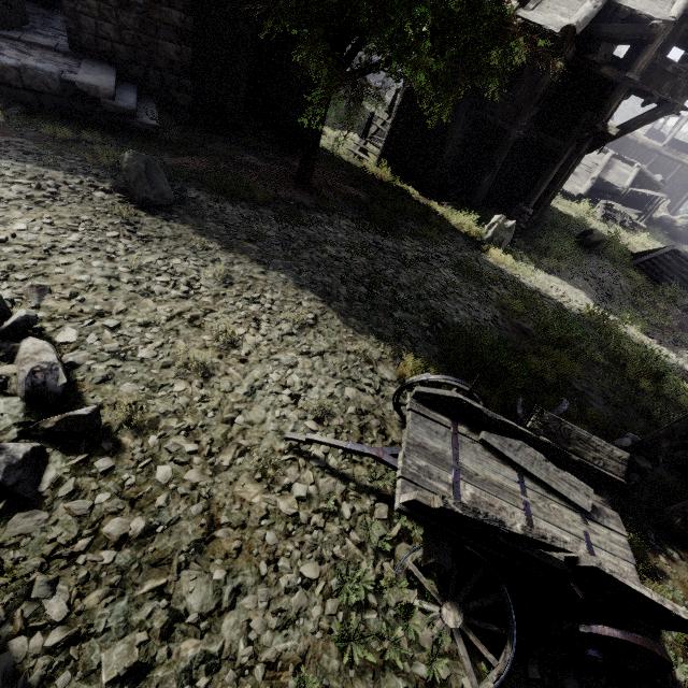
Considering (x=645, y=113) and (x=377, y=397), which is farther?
(x=645, y=113)

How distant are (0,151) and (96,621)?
9.09 metres

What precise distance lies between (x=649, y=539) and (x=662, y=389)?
22.2ft

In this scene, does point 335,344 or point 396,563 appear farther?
point 335,344

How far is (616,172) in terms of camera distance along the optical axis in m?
28.5

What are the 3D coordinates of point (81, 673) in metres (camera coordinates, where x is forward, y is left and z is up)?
(2.28, 1.74, -2.18)

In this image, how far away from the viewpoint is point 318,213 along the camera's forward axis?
10.3 m

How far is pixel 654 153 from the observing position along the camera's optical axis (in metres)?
36.2

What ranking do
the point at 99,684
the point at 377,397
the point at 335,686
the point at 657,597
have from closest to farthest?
the point at 99,684, the point at 335,686, the point at 657,597, the point at 377,397

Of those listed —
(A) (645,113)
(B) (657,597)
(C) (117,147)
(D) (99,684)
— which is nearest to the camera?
(D) (99,684)

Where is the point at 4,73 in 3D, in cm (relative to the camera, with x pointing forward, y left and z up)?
(857, 845, 674)

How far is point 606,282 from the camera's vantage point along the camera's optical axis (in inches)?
658

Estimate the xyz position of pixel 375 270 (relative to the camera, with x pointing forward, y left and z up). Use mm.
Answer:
(8719, -804, 1866)

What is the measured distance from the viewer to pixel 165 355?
4.50m

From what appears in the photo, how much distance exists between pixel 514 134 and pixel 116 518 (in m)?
17.0

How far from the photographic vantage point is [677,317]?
16.4 m

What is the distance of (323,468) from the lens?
4094mm

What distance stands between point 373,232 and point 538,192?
8.39 m

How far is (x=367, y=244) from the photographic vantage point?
32.3ft

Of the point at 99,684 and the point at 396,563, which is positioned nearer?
the point at 99,684

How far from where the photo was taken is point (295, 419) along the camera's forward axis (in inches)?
175

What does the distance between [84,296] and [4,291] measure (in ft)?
2.65

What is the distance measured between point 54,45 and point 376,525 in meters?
15.2
